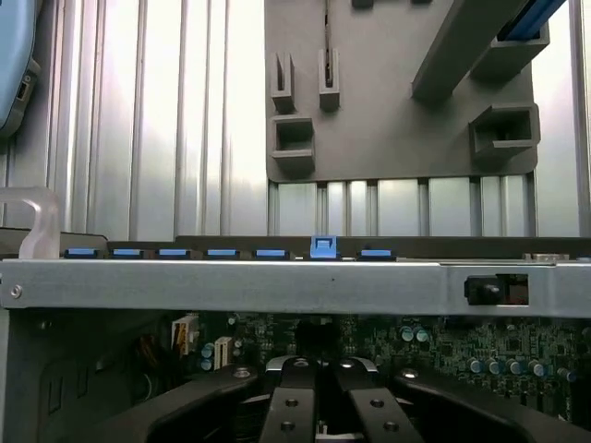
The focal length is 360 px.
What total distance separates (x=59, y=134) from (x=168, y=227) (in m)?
0.135

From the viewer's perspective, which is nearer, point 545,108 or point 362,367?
point 362,367

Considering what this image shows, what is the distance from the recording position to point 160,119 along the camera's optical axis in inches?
12.39

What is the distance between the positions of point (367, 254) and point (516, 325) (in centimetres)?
18.1

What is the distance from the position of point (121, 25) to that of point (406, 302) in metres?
0.352

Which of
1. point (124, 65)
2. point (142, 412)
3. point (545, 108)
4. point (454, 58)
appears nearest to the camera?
point (142, 412)

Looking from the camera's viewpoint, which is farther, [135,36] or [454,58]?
[135,36]

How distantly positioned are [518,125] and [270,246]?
0.201 metres

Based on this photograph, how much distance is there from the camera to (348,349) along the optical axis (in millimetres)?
263

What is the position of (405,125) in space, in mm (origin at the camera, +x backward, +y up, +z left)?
(-290, 81, -89)

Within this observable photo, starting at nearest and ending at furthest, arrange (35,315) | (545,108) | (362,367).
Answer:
(362,367) < (35,315) < (545,108)

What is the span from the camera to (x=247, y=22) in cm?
31.6

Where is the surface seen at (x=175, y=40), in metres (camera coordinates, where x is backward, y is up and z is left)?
(-0.321, 0.165, 0.105)

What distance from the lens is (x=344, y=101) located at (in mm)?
297

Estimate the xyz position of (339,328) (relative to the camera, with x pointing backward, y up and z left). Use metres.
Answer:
(-0.266, -0.075, -0.033)

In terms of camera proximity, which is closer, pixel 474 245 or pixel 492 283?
pixel 492 283

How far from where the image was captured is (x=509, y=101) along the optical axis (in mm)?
284

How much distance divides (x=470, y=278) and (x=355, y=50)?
0.246 m

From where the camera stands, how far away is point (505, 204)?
0.282 metres

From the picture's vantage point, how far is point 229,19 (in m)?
0.318

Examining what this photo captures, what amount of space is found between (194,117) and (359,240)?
0.175 meters

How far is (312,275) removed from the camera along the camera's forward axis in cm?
12.2

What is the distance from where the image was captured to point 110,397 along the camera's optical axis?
201 millimetres
